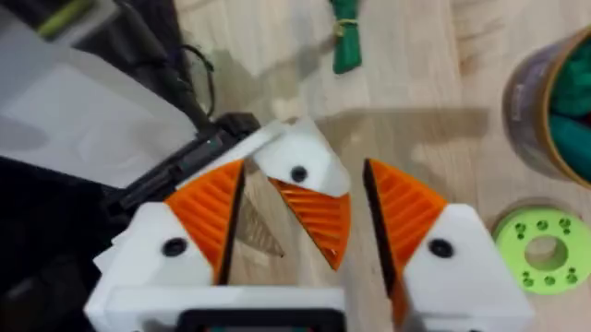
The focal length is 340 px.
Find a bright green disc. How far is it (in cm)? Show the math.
Position in the image: (557, 275)
Edges: (542, 207), (542, 293)
Span in the image = 293 - 207 = 86 px
Real span ~ 8.6 cm
Depth = focal length * real span / span in the image = 340 * 8.6 / 86 = 34.0 cm
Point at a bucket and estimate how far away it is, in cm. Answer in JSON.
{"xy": [530, 86], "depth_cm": 26.6}
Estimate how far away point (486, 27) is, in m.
0.327
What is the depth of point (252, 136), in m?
0.190
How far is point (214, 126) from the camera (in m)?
0.198
